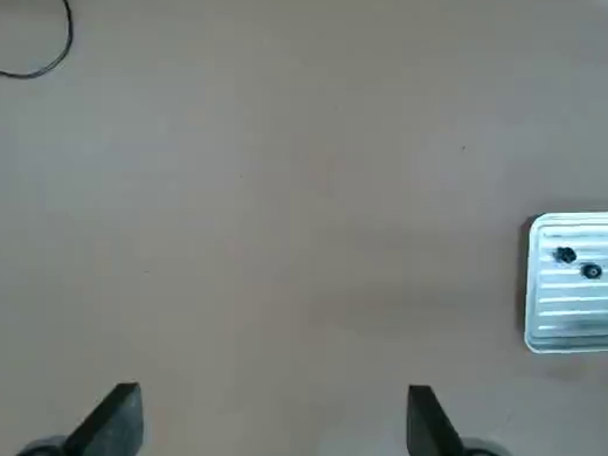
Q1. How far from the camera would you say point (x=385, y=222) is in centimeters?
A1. 61.7

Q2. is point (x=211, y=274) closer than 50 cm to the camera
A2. No

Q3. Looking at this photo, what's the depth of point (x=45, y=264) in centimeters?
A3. 58.6

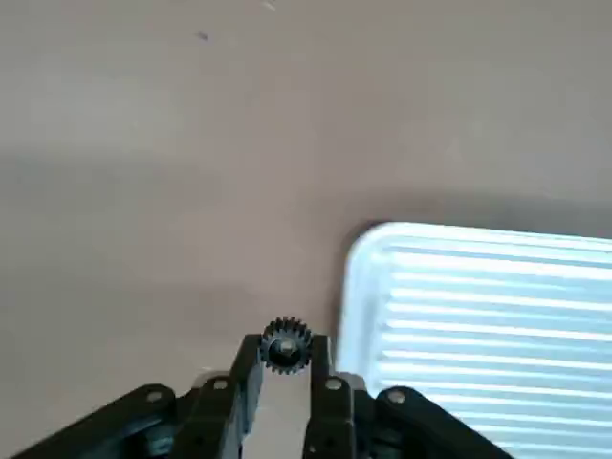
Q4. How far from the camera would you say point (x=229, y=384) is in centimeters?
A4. 10.9

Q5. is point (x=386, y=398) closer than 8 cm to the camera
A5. No

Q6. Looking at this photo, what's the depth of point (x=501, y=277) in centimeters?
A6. 22.4

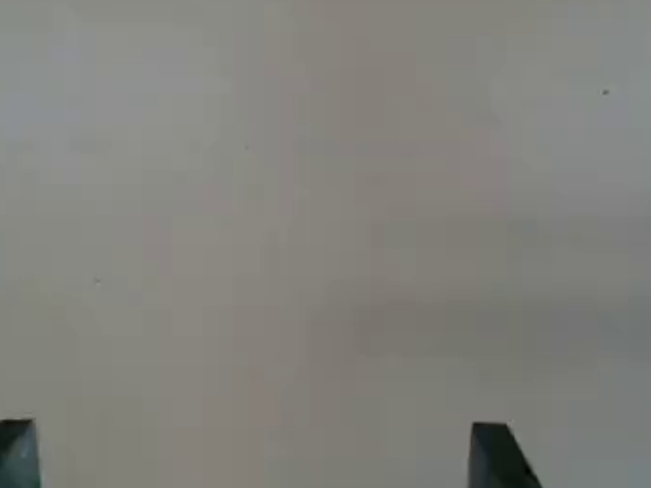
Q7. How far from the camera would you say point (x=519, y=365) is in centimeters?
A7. 64.0

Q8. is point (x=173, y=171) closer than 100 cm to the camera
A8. Yes

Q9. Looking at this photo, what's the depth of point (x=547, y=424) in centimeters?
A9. 64.7

